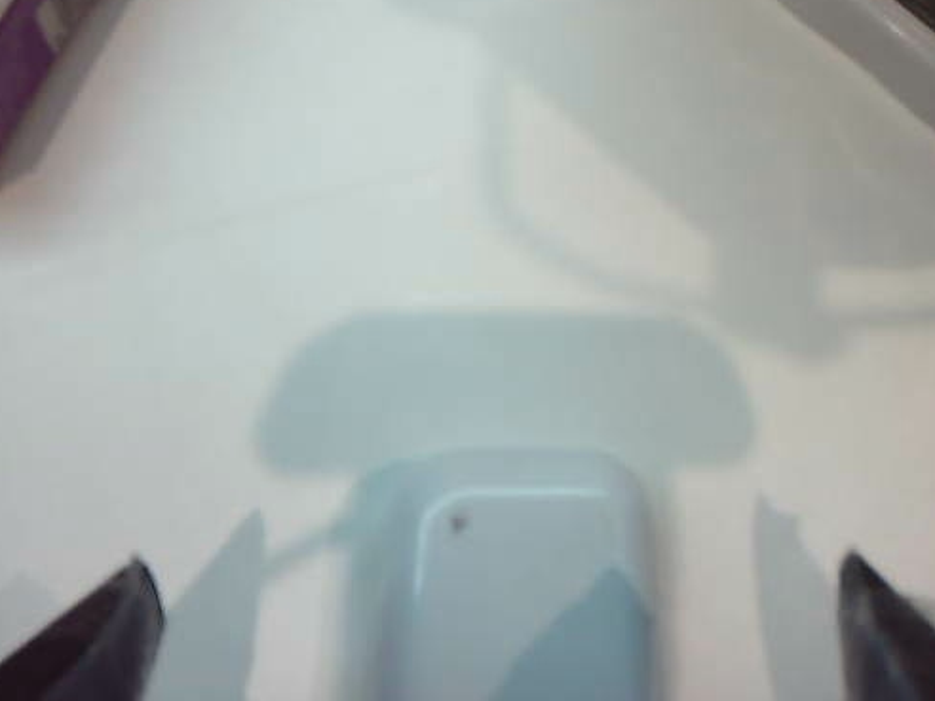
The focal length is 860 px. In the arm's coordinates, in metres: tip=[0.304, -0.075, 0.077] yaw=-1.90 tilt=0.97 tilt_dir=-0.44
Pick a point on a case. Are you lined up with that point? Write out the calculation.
Case: at (510, 568)
Going straight down, the gripper lands at: (476, 611)
Gap right in the image ≈ 0.004 m
Gap up in the image ≈ 0.006 m
Image right, in the arm's axes = (cos(yaw), sin(yaw)) = (cos(-1.90), sin(-1.90)) = (-0.323, -0.946)
Image up, in the arm's axes = (-sin(yaw), cos(yaw)) = (0.946, -0.323)
Move = gap right × image right + gap up × image up = 0.004 × (-0.323, -0.946) + 0.006 × (0.946, -0.323) = (0.004, -0.006) m
Goal = tip + move = (0.304, -0.075) + (0.004, -0.006) = (0.308, -0.081) m
Length of the move = √(0.004² + (-0.006)²) = 0.007 m
Lined up (within 0.02 m)? 0.007 < 0.02, so yes
